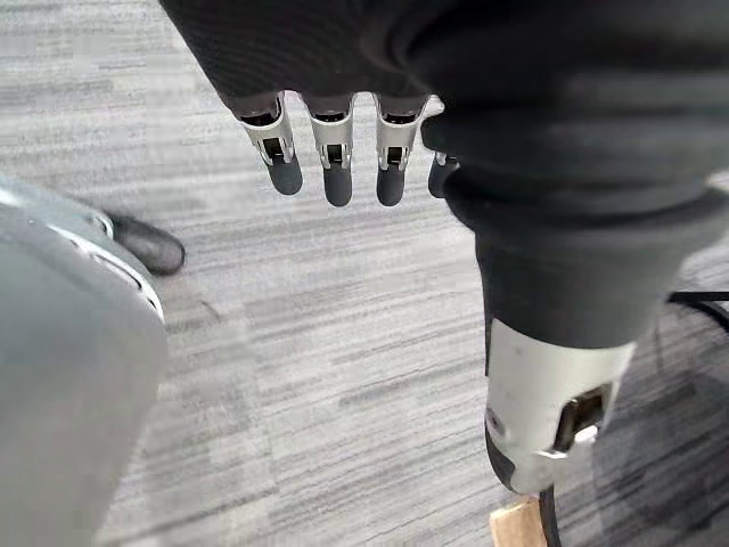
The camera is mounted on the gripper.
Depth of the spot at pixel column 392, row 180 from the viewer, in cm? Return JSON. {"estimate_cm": 19.9}
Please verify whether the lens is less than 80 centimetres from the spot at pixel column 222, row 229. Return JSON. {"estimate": true}
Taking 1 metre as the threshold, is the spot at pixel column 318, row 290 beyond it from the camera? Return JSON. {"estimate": false}
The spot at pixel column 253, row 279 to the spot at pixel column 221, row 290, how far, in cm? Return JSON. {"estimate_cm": 4.6}
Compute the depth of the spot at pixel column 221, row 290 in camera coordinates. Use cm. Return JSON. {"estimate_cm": 50.5}
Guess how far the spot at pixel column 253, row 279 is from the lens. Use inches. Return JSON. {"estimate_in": 20.4}
